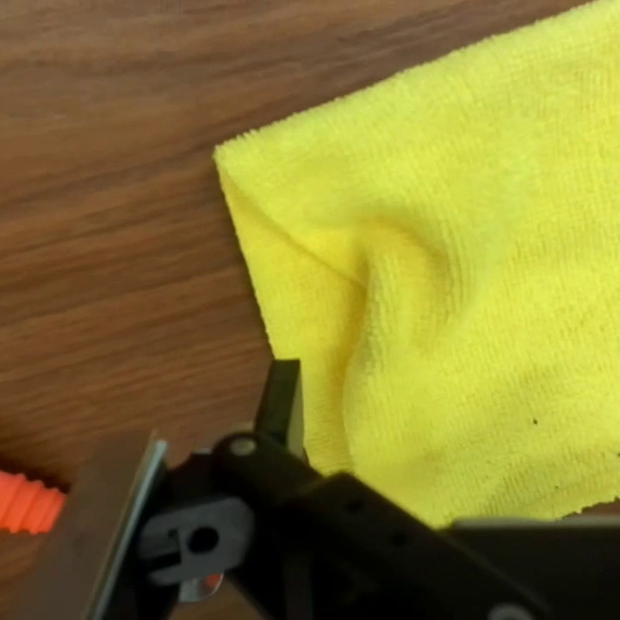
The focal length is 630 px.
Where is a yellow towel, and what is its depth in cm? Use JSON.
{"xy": [496, 213], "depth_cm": 18.0}
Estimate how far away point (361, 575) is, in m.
0.079
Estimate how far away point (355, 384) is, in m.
0.189
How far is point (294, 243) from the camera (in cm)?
18.1
